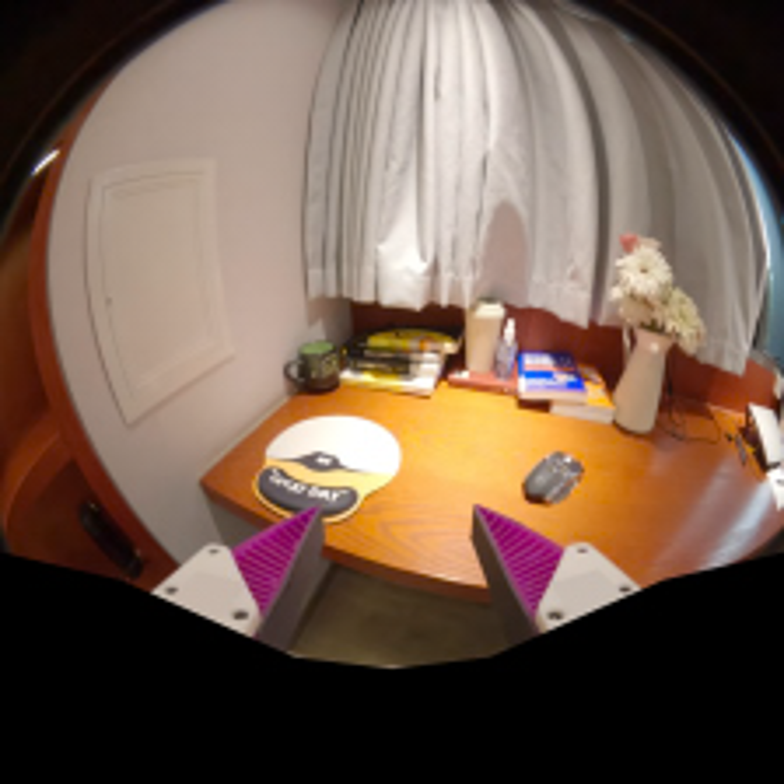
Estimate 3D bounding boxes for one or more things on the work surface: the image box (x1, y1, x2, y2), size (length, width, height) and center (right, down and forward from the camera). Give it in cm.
- black computer mouse: [525, 452, 584, 504]; [10.7, 5.6, 3.9]; [24.1, 13.1, 39.5] cm
- mouse pad: [252, 416, 402, 522]; [22.9, 22.5, 2.3]; [-10.2, 10.6, 47.4] cm

